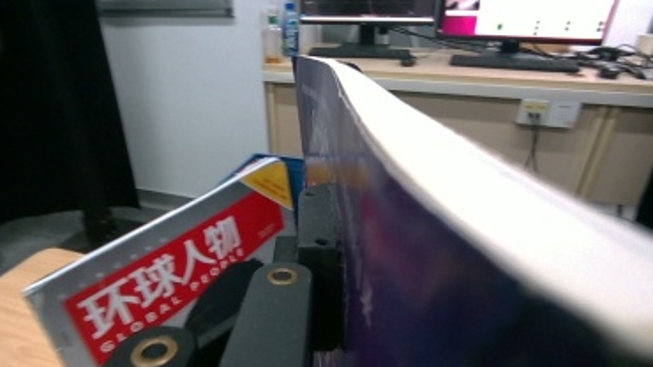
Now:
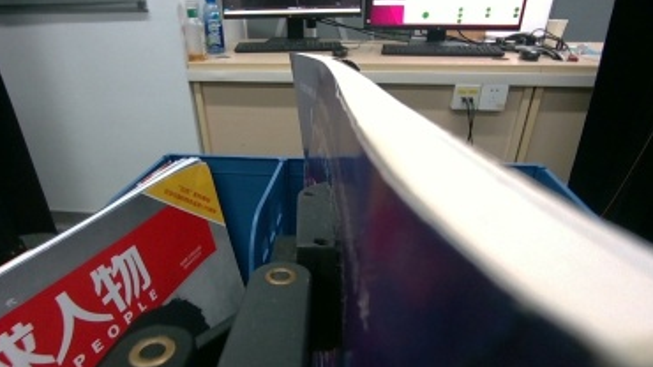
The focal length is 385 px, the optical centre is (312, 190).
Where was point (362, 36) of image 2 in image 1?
[433, 45]
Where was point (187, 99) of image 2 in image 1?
[261, 98]
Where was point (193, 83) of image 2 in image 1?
[267, 84]
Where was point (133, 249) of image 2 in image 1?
[231, 218]
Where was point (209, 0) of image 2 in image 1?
[288, 8]
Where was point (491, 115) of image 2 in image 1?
[559, 132]
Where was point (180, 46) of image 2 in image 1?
[259, 49]
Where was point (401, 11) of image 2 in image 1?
[474, 22]
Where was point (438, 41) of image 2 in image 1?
[510, 53]
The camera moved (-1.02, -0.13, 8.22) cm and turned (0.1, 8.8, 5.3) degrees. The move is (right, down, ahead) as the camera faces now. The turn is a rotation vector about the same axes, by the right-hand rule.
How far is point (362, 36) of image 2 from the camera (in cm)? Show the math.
Same point in image 1: (433, 45)
Lens distortion: small
Corrected for the turn = (433, 45) rotated by (-0.1, -8.8, -5.3) degrees = (357, 43)
Disparity in y = 43 - 36 = 7 px, too small to triangulate
Depth by eye ≈ 173.8 cm
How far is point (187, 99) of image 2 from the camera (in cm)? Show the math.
Same point in image 1: (261, 98)
Lens distortion: small
Corrected for the turn = (261, 98) rotated by (-0.1, -8.8, -5.3) degrees = (191, 104)
Disparity in y = 104 - 99 = 5 px, too small to triangulate
Depth by eye ≈ 141.1 cm
